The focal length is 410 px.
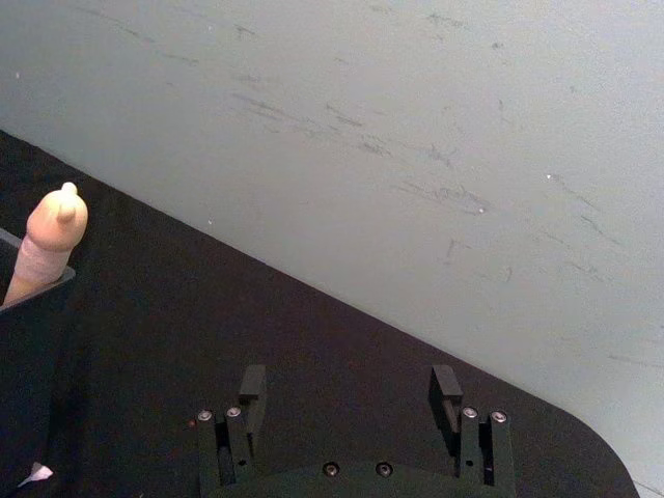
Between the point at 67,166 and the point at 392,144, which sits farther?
the point at 67,166

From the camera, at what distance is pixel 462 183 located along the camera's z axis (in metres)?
0.378

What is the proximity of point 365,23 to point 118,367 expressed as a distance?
34.4cm

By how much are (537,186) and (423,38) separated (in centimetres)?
16.2

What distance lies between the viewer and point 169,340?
327 mm

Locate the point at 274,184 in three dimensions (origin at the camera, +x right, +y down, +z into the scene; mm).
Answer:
(-58, -69, 434)

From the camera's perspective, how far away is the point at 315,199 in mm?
426

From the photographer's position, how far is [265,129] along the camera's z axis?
1.365 feet

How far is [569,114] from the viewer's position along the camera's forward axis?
33.4 centimetres

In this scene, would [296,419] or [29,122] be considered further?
[29,122]

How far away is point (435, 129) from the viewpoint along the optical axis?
0.368 metres

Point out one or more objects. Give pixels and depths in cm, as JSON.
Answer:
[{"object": "spoon handle", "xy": [51, 244], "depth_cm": 13.9}]

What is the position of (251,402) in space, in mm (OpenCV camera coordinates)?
(-28, 54, 145)

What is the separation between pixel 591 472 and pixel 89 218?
53.8cm

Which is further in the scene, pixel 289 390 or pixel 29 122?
pixel 29 122

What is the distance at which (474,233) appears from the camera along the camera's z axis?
1.282ft

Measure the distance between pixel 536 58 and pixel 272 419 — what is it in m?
0.352

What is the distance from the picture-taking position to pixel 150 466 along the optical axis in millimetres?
255
